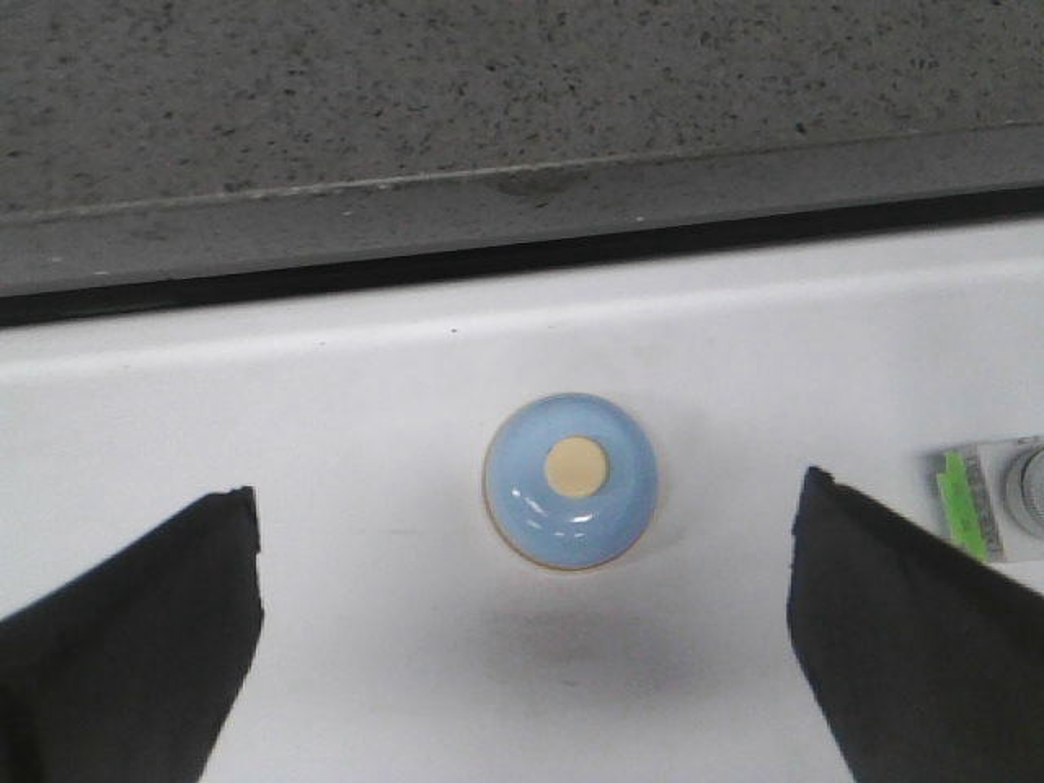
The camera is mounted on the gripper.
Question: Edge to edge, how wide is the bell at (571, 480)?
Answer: 0.058 m

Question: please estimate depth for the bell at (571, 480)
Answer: 0.254 m

